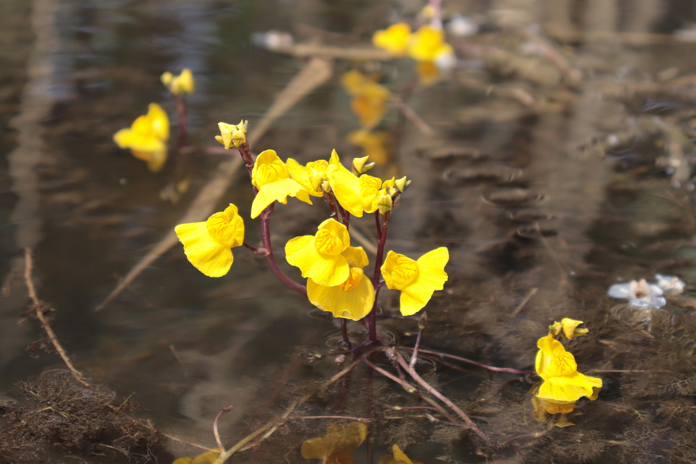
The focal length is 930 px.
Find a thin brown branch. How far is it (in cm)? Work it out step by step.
Location: (43, 321)
Edge pixels: (24, 249), (85, 386)
Span in the image = √((85 − 24)² + (386 − 249)²) = 150 px
Physical span ≈ 3.8 cm
Distance from the camera = focal length × physical span / span in the image = 930 × 3.8 / 150 = 23.6 cm
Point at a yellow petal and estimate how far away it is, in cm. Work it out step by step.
Location: (344, 298)
Edge pixels: (307, 295), (374, 300)
Span in the image = √((374 − 307)² + (300 − 295)²) = 67 px
Physical span ≈ 1.5 cm
Distance from the camera = focal length × physical span / span in the image = 930 × 1.5 / 67 = 20.8 cm
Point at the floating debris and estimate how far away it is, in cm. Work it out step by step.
Location: (639, 294)
Edge pixels: (609, 288), (666, 300)
Span in the image = √((666 − 609)² + (300 − 288)²) = 58 px
Physical span ≈ 1.6 cm
Distance from the camera = focal length × physical span / span in the image = 930 × 1.6 / 58 = 25.7 cm
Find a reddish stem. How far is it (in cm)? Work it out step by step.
Location: (377, 274)
Edge pixels: (370, 340), (387, 211)
Span in the image = √((387 − 370)² + (340 − 211)²) = 130 px
Physical span ≈ 3.0 cm
Distance from the camera = focal length × physical span / span in the image = 930 × 3.0 / 130 = 21.5 cm
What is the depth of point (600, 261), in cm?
26.8
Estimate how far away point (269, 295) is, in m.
0.251
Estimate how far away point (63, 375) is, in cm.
21.9
